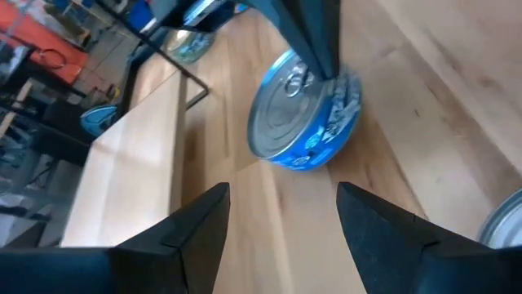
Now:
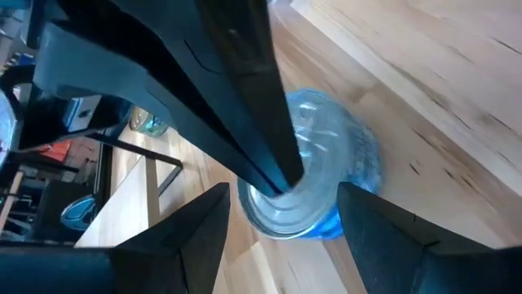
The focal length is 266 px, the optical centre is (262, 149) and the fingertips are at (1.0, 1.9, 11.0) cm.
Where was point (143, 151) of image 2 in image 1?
[179, 66]
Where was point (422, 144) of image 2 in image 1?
[430, 97]
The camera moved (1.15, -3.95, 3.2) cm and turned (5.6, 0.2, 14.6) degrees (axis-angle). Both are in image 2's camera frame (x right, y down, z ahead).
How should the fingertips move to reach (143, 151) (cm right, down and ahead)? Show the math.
In image 1: (179, 66)
Lens distortion: small
With the camera's turn undone = (179, 66) rotated by (-5.6, -0.2, -14.6) degrees = (165, 116)
Parallax in y = 116 - 151 = -35 px
Pixels from centre = 116 - 149 = -33 px
Depth = (focal length * move down - pixels from centre * move ahead) / parallax = (266 * (-3.95) - (-33) * 3.2) / (-35) = (-1050.7 - (-105.6)) / (-35) = -945.1 / (-35) = 27.0 cm
Right of the camera = (x - centre x) * depth / focal length = (143 - 262) * 27.0 / 266 = -12.1 cm
Down from the camera = (y - centre y) * depth / focal length = (151 - 149) * 27.0 / 266 = 0.2 cm
Offset = (right, down, depth) - fingertips = (-12.1, 0.2, 27.0) - (1.0, 1.9, 11.0) = (-13.1, -1.7, 16.0) cm
If I closed now, would that point be between the fingertips? no
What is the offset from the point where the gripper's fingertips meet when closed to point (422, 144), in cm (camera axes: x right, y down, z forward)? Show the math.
In image 1: (430, 97)
Lens distortion: small
With the camera's turn undone = (430, 97) rotated by (-5.6, -0.2, -14.6) degrees = (410, 84)
Parallax in y = 84 - 144 = -60 px
Pixels from centre = 84 - 149 = -65 px
Depth = (focal length * move down - pixels from centre * move ahead) / parallax = (266 * (-3.95) - (-65) * 3.2) / (-60) = (-1050.7 - (-208)) / (-60) = -842.7 / (-60) = 14.0 cm
Right of the camera = (x - centre x) * depth / focal length = (422 - 262) * 14.0 / 266 = 8.4 cm
Down from the camera = (y - centre y) * depth / focal length = (144 - 149) * 14.0 / 266 = -0.3 cm
Offset = (right, down, depth) - fingertips = (8.4, -0.3, 14.0) - (1.0, 1.9, 11.0) = (7.4, -2.2, 3.0) cm
If I closed now, would that point be between the fingertips? no
